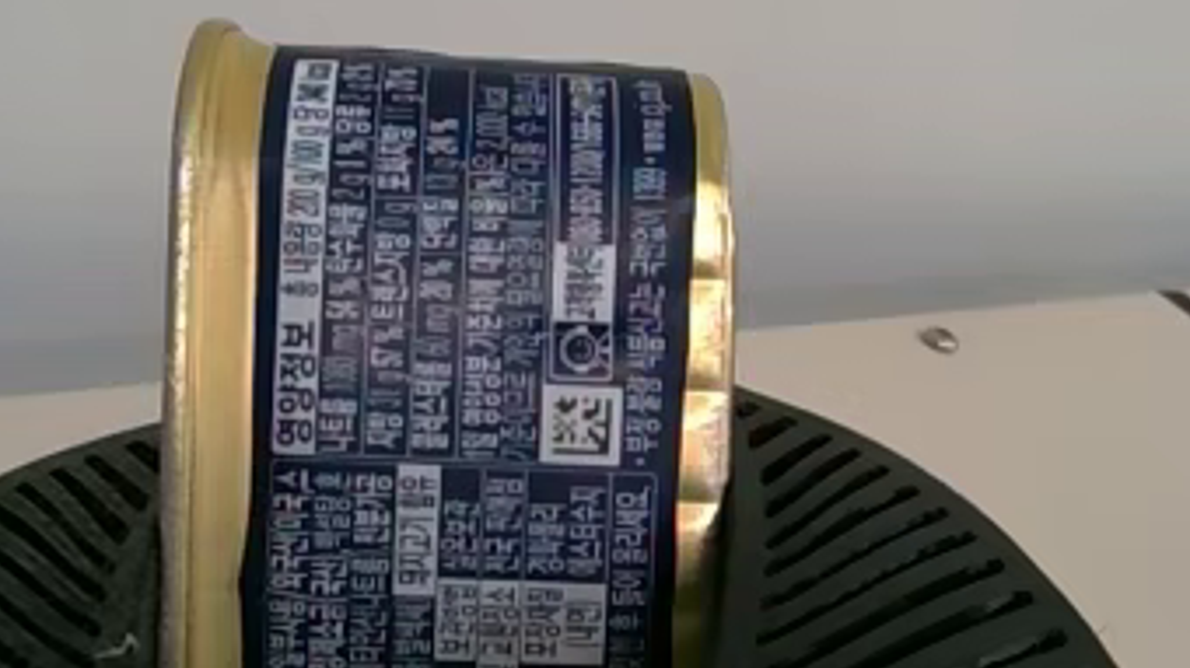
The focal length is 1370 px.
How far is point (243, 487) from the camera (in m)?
0.11
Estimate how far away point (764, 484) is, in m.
0.12
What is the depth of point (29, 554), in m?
0.11
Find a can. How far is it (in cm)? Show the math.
Pixel: (449, 271)
Endpoints: (162, 526), (711, 547)
Apparent span = √((711 − 162)² + (547 − 526)²) = 549 px
True span ≈ 4.4 cm
Depth = focal length × true span ÷ apparent span = 1370 × 4.4 ÷ 549 = 11.0 cm
